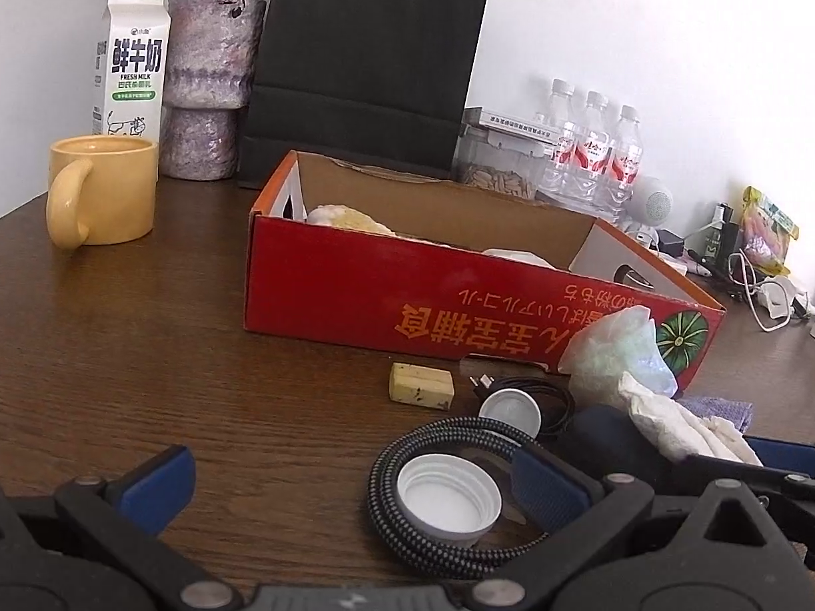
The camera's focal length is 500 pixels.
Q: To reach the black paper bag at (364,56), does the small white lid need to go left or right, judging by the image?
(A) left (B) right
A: (A)
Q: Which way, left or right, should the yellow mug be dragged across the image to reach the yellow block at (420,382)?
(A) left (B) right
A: (B)
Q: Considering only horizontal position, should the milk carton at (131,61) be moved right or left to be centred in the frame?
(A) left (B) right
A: (B)
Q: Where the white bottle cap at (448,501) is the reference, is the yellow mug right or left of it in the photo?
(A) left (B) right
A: (A)
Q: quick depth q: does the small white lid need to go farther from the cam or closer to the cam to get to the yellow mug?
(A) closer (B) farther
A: (B)
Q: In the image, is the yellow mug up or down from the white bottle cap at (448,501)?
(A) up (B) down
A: (A)
